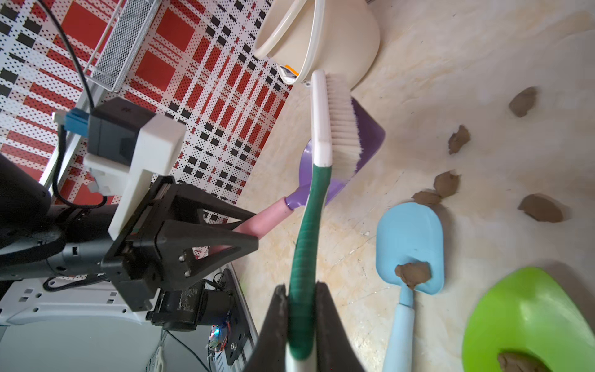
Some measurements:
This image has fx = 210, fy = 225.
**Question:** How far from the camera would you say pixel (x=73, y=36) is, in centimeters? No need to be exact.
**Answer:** About 46 cm

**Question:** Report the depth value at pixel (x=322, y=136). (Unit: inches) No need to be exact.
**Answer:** About 5 in

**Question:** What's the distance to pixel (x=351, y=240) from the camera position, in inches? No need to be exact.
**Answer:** About 12 in

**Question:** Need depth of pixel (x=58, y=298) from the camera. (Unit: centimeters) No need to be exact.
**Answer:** About 32 cm

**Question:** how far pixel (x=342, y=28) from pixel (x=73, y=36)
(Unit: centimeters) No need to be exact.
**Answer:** About 58 cm

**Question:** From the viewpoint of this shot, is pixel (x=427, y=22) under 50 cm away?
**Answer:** Yes

